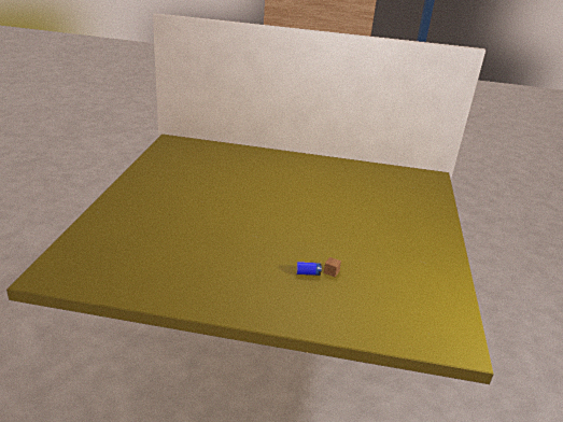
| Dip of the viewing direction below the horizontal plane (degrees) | 29 |
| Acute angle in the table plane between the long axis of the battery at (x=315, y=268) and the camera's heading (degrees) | 87 |
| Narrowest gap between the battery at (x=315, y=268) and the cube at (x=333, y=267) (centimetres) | 0.7 |
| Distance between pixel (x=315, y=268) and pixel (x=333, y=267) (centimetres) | 3.7 |
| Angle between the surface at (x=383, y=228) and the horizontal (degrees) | 0 |
